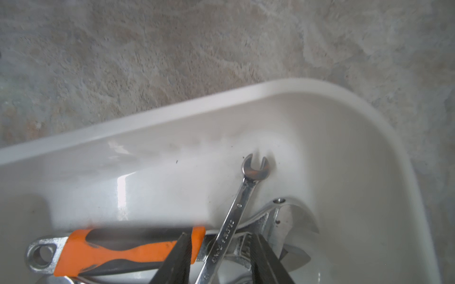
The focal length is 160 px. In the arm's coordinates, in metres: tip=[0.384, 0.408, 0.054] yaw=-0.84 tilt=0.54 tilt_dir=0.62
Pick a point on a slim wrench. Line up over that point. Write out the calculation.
Slim wrench: at (236, 209)
Where the gripper would land: (221, 221)
Error right in the picture ~ 0.012 m
Error up in the picture ~ 0.008 m
Picture right, in the arm's axes = (cos(yaw), sin(yaw)) = (cos(-0.84), sin(-0.84)) = (0.667, -0.745)
Picture up, in the arm's axes = (-sin(yaw), cos(yaw)) = (0.745, 0.667)
Move = error right * picture right + error up * picture up = 0.012 * (0.667, -0.745) + 0.008 * (0.745, 0.667) = (0.014, -0.004) m
New position = tip + move = (0.384, 0.408) + (0.014, -0.004) = (0.398, 0.404) m
Length of the move = sqrt(0.014**2 + (-0.004)**2) = 0.015 m
Lined up to begin with (within 0.02 m)? 0.015 < 0.02, so yes
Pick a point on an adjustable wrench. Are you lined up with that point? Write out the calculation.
Adjustable wrench: at (128, 253)
Where the gripper would land: (221, 221)
Error right in the picture ~ -0.062 m
Error up in the picture ~ -0.013 m
Picture right, in the arm's axes = (cos(yaw), sin(yaw)) = (cos(-0.84), sin(-0.84)) = (0.667, -0.745)
Picture up, in the arm's axes = (-sin(yaw), cos(yaw)) = (0.745, 0.667)
Move = error right * picture right + error up * picture up = -0.062 * (0.667, -0.745) + (-0.013) * (0.745, 0.667) = (-0.051, 0.038) m
New position = tip + move = (0.384, 0.408) + (-0.051, 0.038) = (0.333, 0.446) m
Length of the move = sqrt((-0.051)**2 + 0.038**2) = 0.064 m
Lined up (within 0.02 m)? 0.064 >= 0.02, so no
